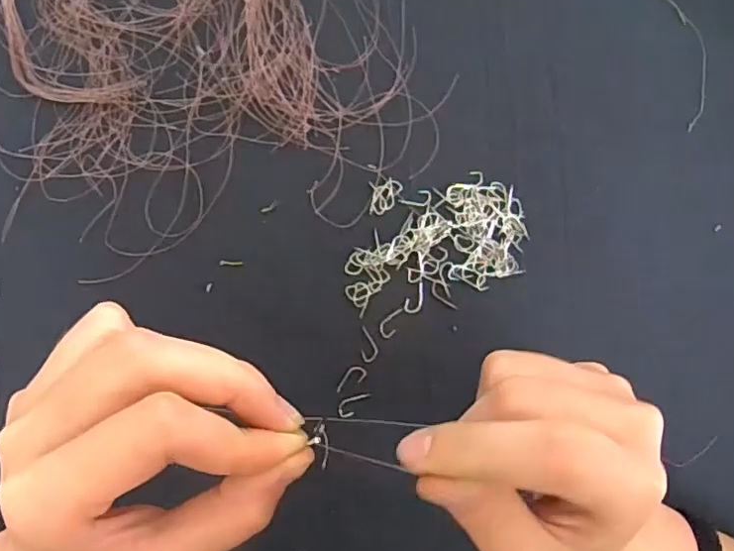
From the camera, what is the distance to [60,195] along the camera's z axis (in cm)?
25.1

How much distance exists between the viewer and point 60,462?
0.124 metres

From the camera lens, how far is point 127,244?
0.256 m

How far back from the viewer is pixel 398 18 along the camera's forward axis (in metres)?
0.285

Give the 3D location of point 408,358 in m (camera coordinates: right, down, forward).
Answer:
(0.019, 0.037, 0.273)

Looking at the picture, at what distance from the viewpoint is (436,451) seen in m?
0.146

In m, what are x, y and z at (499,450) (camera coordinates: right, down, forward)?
(0.032, 0.040, 0.137)

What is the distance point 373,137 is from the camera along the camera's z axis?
278 mm

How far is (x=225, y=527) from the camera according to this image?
153mm

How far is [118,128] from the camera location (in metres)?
0.257

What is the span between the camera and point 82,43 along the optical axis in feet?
0.855

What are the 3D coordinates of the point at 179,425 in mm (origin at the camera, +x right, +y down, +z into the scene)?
(-43, 35, 134)
